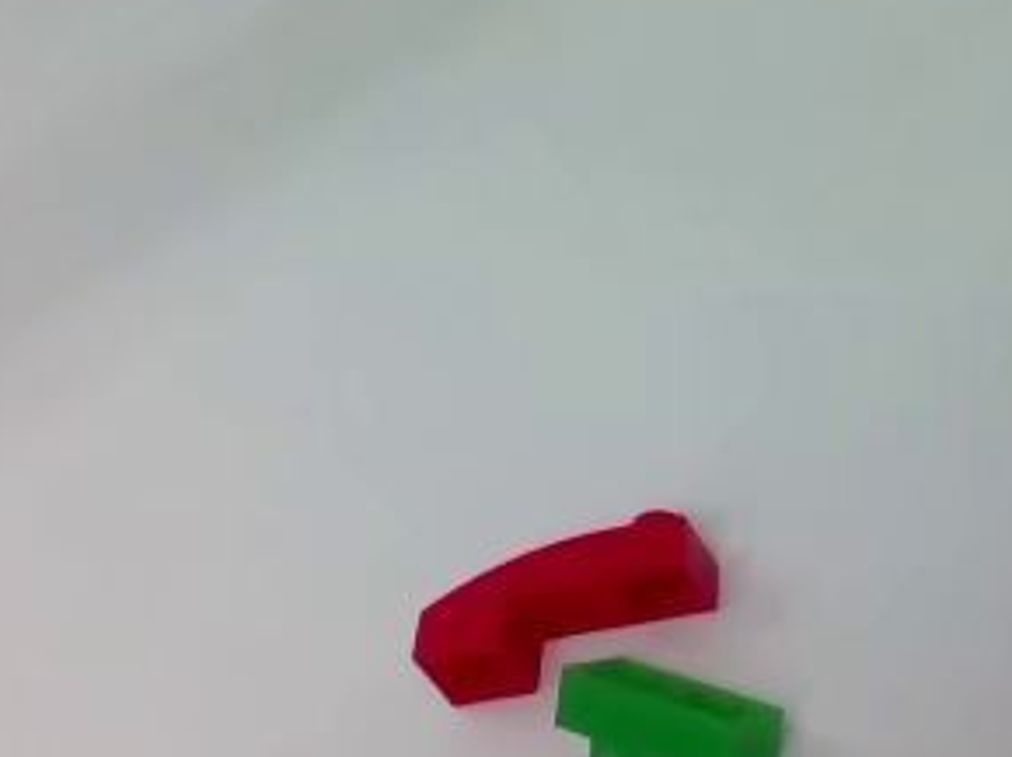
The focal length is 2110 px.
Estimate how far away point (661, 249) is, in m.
0.404
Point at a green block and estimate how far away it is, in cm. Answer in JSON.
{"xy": [640, 716], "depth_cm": 31.7}
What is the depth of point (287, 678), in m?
0.369
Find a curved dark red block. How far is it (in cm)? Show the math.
Position in the image: (640, 570)
Endpoints: (423, 670), (702, 542)
Size in pixels = √((702 - 423)² + (670 - 542)²) = 307 px
Physical size ≈ 5.0 cm
Distance = focal length × physical size / size in pixels = 2110 × 5.0 / 307 = 34.4 cm
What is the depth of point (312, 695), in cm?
36.4
